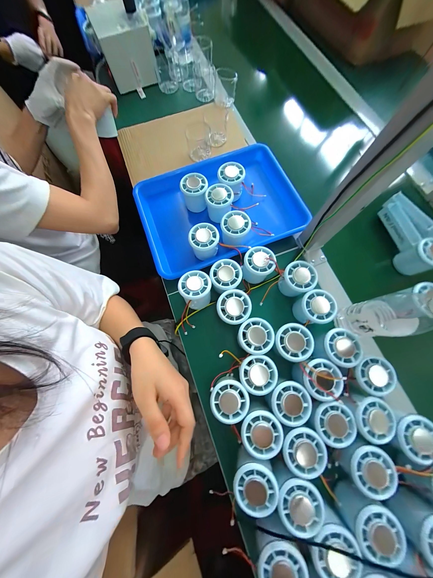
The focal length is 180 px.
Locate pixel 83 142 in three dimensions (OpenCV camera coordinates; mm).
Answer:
(-264, -291, 361)

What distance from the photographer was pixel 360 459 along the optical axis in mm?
249

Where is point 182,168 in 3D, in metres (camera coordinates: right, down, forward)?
(-0.079, -0.276, 0.419)

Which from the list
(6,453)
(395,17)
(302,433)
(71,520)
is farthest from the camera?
(395,17)

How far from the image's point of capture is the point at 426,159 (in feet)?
1.738

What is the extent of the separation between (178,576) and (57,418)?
446mm

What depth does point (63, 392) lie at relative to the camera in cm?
18.0

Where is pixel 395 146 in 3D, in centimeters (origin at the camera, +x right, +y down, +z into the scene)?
(17.9, -14.3, 18.2)

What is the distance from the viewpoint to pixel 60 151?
2.539ft

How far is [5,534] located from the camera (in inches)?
4.81

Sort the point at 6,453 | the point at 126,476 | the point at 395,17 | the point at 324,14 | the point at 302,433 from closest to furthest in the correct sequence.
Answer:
the point at 6,453, the point at 126,476, the point at 302,433, the point at 395,17, the point at 324,14

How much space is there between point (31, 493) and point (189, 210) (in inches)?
17.47

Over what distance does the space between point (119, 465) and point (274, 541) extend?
0.713 ft

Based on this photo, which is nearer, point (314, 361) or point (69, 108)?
point (314, 361)

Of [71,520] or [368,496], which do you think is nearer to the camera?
[71,520]

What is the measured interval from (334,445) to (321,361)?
0.360 ft

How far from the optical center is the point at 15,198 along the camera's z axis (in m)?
0.261

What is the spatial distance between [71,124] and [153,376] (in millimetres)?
469

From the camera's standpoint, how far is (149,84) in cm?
53.3

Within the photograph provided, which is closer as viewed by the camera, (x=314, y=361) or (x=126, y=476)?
(x=126, y=476)

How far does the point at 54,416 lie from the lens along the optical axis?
0.168 meters

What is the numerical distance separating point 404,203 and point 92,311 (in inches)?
25.46

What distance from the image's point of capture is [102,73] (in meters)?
0.553
